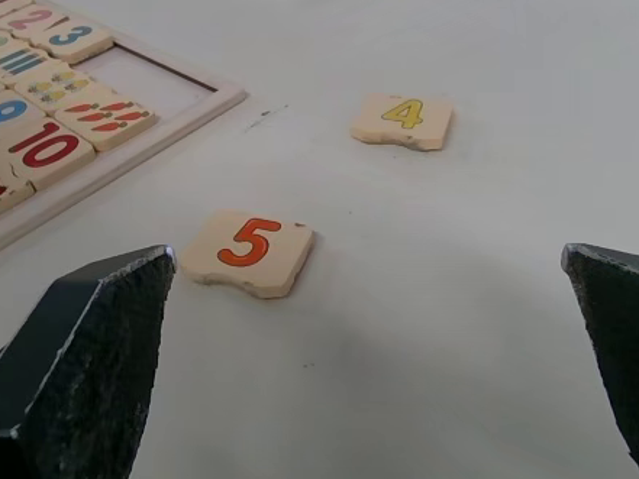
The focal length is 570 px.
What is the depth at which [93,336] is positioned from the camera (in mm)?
69

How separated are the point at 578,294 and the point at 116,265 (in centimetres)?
7.6

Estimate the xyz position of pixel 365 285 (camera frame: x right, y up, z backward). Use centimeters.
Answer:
(1.3, -1.3, -16.1)

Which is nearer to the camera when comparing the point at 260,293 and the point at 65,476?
the point at 65,476

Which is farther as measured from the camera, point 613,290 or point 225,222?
point 225,222

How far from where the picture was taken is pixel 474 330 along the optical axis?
146 mm

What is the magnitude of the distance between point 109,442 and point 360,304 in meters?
0.093

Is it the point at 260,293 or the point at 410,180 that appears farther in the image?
the point at 410,180

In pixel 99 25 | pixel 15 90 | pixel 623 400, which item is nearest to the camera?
pixel 623 400

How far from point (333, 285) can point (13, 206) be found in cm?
11.5

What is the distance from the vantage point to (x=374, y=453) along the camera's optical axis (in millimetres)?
127

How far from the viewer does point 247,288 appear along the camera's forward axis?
0.159 m

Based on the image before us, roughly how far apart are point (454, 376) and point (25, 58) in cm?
24.2

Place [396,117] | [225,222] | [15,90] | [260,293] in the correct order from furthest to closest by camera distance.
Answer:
[15,90] → [396,117] → [225,222] → [260,293]

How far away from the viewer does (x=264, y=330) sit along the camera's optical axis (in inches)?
6.00

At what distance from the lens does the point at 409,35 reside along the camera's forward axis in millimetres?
264

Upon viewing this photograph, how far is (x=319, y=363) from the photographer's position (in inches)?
5.67

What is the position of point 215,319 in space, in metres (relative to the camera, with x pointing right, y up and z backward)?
(-0.029, -0.022, -0.156)

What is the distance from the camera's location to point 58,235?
0.604 feet

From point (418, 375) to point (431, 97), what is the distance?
0.419 feet

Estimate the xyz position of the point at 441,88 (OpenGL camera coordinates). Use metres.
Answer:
(0.050, 0.061, -0.231)

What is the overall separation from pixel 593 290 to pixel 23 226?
0.552 ft

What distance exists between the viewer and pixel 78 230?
7.29 inches
